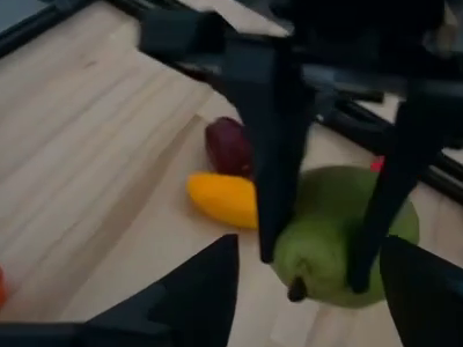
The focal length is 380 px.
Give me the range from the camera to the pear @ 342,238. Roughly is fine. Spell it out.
fifteen centimetres
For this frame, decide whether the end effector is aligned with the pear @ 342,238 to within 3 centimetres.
yes
